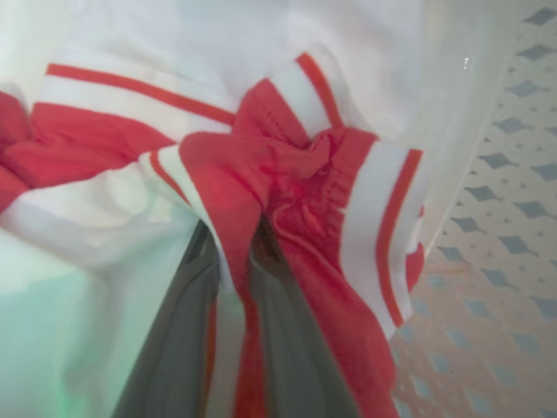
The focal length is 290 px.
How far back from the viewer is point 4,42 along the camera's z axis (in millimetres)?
85

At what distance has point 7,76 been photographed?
9.0cm

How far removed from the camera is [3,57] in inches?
3.40

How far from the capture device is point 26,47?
8.9 cm

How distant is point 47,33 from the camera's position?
8.9 cm

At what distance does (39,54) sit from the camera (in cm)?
9.1
